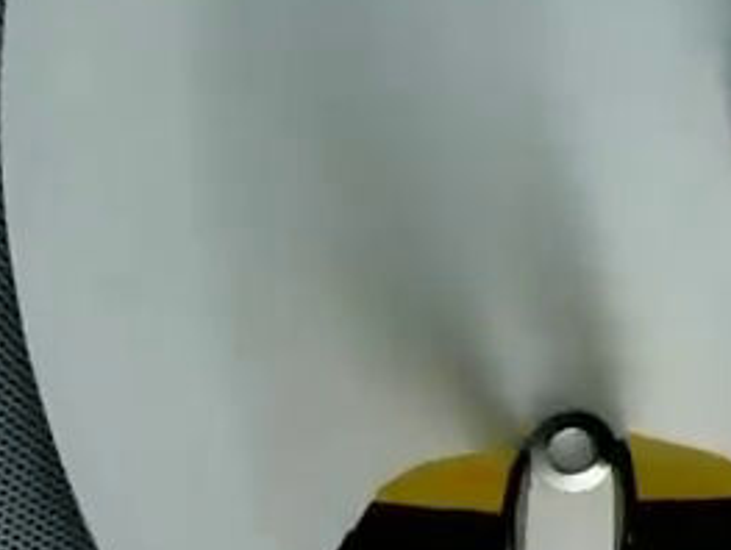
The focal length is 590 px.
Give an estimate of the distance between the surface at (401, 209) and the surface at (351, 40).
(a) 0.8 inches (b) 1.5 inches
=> b
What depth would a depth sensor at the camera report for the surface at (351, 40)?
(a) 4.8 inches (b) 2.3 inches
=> a
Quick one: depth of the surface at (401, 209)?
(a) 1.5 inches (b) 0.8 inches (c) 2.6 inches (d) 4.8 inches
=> d
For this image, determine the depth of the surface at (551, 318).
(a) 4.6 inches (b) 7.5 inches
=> a
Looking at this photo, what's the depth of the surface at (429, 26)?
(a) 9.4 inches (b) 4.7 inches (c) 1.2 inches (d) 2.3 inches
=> b
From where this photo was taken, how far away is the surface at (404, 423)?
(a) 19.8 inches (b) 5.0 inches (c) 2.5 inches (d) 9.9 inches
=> b
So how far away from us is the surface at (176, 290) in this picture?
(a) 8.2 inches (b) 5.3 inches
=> b
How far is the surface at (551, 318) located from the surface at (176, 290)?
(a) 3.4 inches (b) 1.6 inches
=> a
